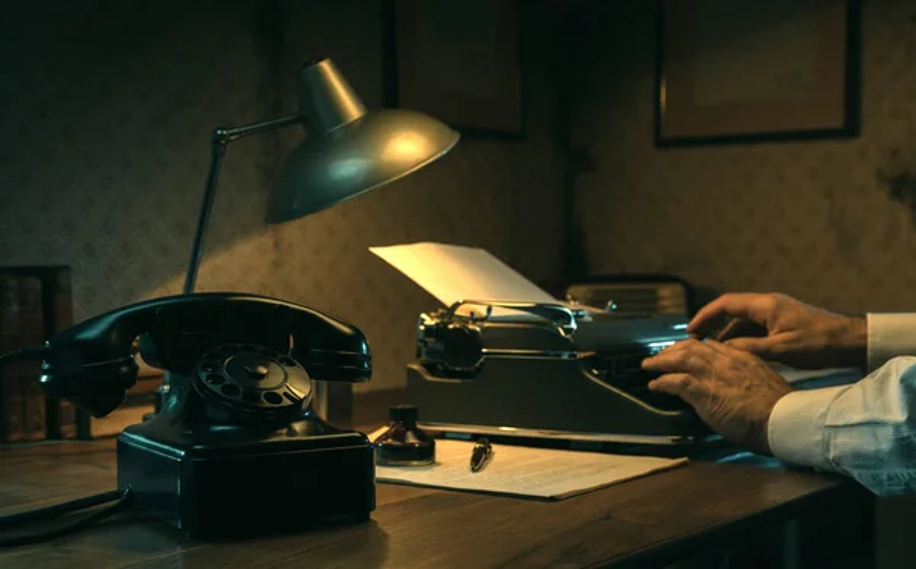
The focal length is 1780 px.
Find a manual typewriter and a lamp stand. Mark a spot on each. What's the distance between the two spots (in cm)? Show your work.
Manual typewriter: pixel (548, 374), depth ≈ 161.8 cm
Lamp stand: pixel (208, 206), depth ≈ 166.0 cm
Gap across the image ≈ 35.1 cm
Depth gap = 166.0 - 161.8 = 4.2 cm
Straight-line distance = sqrt(gap across the image^2 + depth gap^2) = sqrt(35.1^2 + 4.2^2) = 35.4 cm
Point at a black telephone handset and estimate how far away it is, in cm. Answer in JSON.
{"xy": [206, 351], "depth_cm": 133.7}
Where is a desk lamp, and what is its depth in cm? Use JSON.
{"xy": [327, 159], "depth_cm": 163.8}
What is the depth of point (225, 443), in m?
1.254
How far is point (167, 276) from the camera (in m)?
1.939
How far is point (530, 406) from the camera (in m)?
1.628
